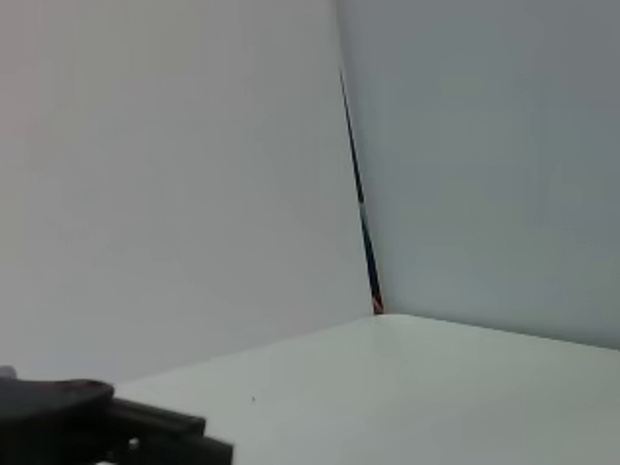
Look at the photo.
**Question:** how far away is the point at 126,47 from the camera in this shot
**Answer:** 34.5 inches

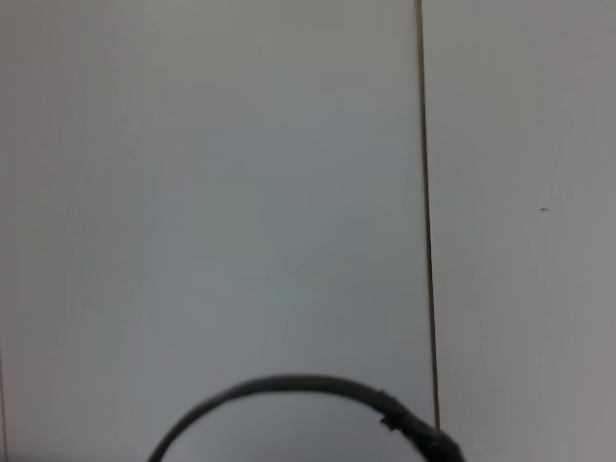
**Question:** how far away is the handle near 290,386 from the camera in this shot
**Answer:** 18.0 inches

